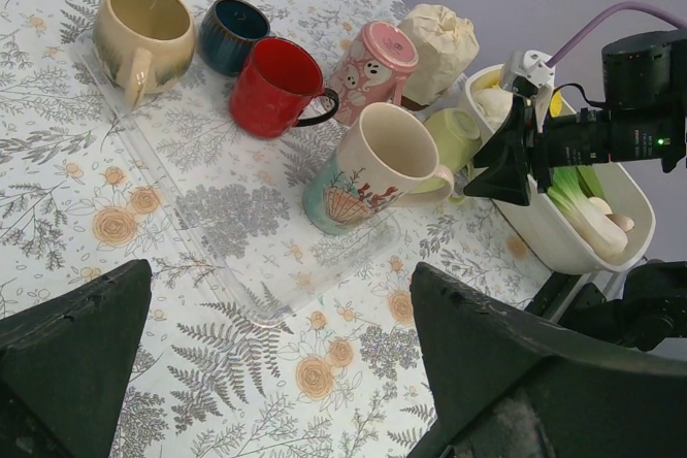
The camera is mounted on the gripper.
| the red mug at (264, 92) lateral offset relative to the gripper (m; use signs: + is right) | -0.02 |
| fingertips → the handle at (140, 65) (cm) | 34 |
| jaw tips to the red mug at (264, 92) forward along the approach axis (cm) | 33 |
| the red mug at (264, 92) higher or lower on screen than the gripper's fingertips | higher |
